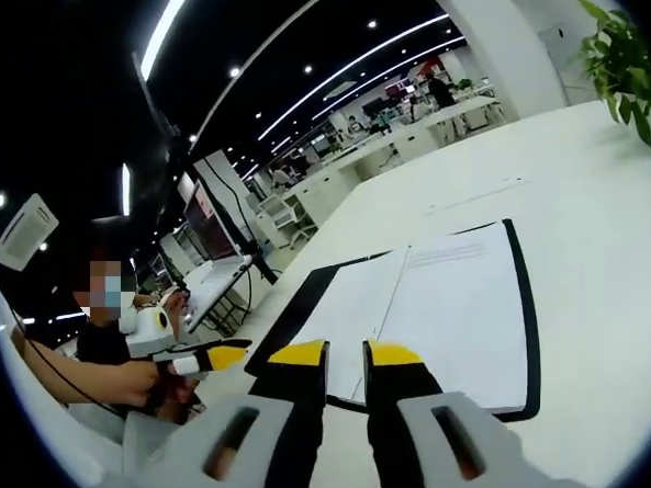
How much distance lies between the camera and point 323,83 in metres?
4.336

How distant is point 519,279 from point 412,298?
0.508 feet

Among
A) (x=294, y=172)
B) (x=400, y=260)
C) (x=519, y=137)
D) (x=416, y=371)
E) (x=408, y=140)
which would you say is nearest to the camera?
(x=416, y=371)

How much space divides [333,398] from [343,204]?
89.0 centimetres

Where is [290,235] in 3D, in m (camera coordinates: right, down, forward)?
(-0.567, -0.141, 3.717)

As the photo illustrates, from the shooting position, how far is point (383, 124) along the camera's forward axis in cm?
488.9

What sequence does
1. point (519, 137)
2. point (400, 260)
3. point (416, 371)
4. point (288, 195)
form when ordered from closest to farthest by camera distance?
point (416, 371), point (400, 260), point (519, 137), point (288, 195)

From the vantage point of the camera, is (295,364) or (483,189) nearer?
(295,364)

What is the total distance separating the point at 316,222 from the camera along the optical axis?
312.9 cm

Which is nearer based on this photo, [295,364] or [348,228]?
[295,364]

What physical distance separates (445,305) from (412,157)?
2.233 meters

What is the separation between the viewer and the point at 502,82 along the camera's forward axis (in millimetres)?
1429

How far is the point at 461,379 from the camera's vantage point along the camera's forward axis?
0.164 m

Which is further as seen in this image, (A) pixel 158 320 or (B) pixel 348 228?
(B) pixel 348 228

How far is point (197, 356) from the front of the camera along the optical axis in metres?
0.229

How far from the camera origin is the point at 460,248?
32.1 cm

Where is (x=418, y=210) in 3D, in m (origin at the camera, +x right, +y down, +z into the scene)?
(0.232, -0.085, 0.541)

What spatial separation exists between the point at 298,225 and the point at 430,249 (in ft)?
10.985

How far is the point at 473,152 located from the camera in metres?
0.635

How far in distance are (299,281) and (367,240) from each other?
0.212m

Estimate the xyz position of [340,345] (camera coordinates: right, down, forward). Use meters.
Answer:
(0.021, 0.149, 0.316)

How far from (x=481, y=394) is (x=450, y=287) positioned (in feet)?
0.521

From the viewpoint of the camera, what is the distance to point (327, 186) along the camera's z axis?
9.152 ft
